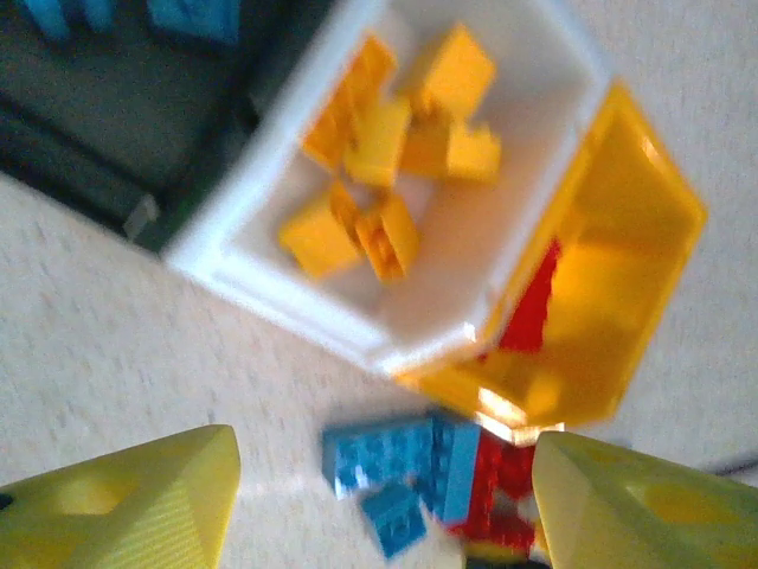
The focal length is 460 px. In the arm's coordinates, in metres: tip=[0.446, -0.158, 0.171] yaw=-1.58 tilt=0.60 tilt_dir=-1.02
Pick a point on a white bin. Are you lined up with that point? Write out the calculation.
White bin: at (398, 326)
Spot straight below the gripper: (227, 308)
Offset right in the picture ≈ 0.077 m
Offset up in the picture ≈ -0.011 m
Picture right, in the arm's axes = (cos(yaw), sin(yaw)) = (cos(-1.58), sin(-1.58)) = (-0.009, -1.000)
Picture up, in the arm's axes = (-sin(yaw), cos(yaw)) = (1.000, -0.009)
Move = offset right × picture right + offset up × picture up = 0.077 × (-0.009, -1.000) + (-0.011) × (1.000, -0.009) = (-0.012, -0.077) m
New position = tip + move = (0.446, -0.158) + (-0.012, -0.077) = (0.434, -0.235) m
Distance to move = √((-0.012)² + (-0.077)²) = 0.078 m
Lined up (within 0.02 m)? 0.078 ≥ 0.02, so no
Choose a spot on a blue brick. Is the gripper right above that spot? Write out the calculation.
Blue brick: at (393, 510)
Spot straight below the gripper: (227, 308)
Offset right in the picture ≈ 0.085 m
Offset up in the picture ≈ -0.128 m
Picture right, in the arm's axes = (cos(yaw), sin(yaw)) = (cos(-1.58), sin(-1.58)) = (-0.009, -1.000)
Picture up, in the arm's axes = (-sin(yaw), cos(yaw)) = (1.000, -0.009)
Move = offset right × picture right + offset up × picture up = 0.085 × (-0.009, -1.000) + (-0.128) × (1.000, -0.009) = (-0.129, -0.084) m
New position = tip + move = (0.446, -0.158) + (-0.129, -0.084) = (0.317, -0.242) m
Distance to move = √((-0.129)² + (-0.084)²) = 0.154 m
Lined up (within 0.02 m)? 0.154 ≥ 0.02, so no
